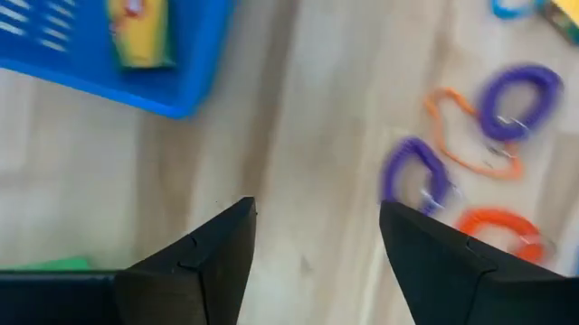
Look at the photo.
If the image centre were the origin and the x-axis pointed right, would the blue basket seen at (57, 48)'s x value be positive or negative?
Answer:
negative
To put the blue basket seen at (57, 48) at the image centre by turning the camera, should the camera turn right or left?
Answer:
left
